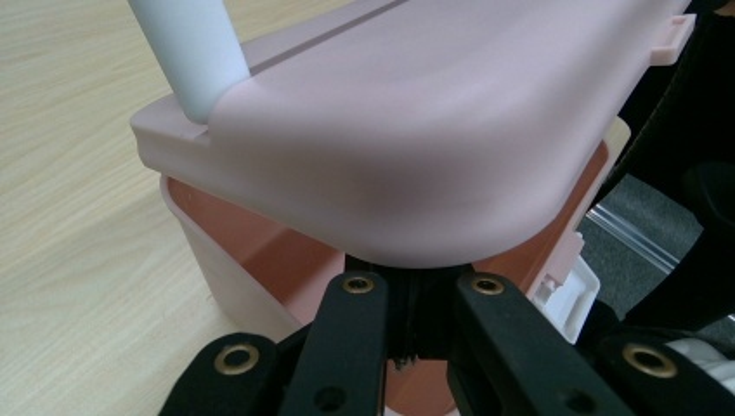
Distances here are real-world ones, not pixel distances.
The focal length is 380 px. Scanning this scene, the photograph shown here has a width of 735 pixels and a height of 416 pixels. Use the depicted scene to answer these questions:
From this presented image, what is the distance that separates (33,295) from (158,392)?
106 mm

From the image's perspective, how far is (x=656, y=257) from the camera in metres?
1.272

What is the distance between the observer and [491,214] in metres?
0.073

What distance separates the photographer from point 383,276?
3.26 inches

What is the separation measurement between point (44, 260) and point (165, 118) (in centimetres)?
22.3

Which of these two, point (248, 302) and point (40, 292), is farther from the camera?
point (40, 292)

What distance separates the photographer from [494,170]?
0.070m

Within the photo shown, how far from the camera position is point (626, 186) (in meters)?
1.449

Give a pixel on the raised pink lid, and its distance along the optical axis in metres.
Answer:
[416, 130], 0.066 metres

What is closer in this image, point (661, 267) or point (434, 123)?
point (434, 123)

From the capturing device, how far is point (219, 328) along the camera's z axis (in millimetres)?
249

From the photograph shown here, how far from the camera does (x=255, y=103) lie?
79 mm

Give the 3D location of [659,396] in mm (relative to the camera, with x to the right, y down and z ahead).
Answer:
(39, 25, 50)

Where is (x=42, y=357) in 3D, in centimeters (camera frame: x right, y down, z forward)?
(-19.2, 8.9, 22.1)

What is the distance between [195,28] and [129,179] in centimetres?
27.7

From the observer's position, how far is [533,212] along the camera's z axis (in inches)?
3.02

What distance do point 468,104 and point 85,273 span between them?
11.25 inches

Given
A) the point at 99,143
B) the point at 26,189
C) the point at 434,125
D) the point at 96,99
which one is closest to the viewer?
the point at 434,125
